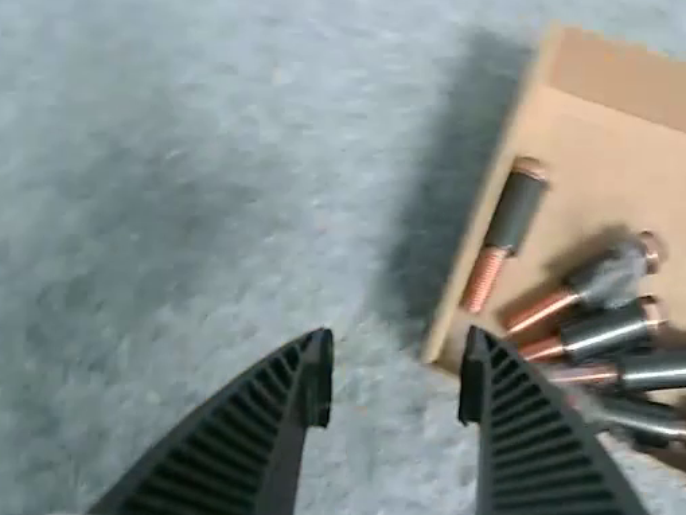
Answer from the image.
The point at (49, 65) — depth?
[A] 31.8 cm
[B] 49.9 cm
A

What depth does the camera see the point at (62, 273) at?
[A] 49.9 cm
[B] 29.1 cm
B

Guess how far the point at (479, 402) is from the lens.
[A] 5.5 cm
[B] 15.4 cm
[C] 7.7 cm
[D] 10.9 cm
D

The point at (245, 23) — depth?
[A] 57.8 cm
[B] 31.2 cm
B

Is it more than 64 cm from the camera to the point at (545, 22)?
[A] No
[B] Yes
A

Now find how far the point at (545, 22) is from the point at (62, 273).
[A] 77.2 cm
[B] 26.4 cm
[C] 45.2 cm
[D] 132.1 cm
B

